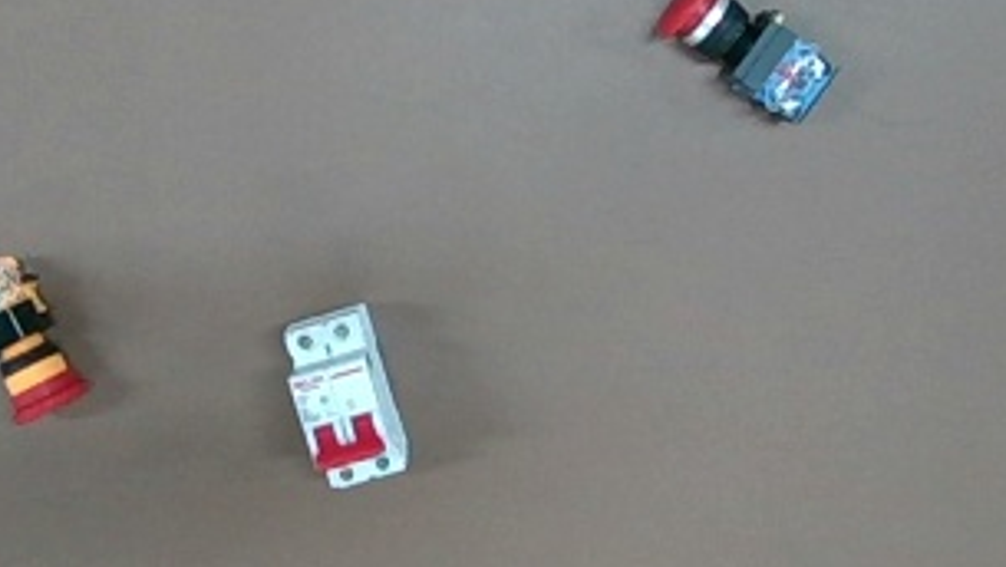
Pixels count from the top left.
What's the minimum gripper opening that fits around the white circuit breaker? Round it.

Around 4 centimetres

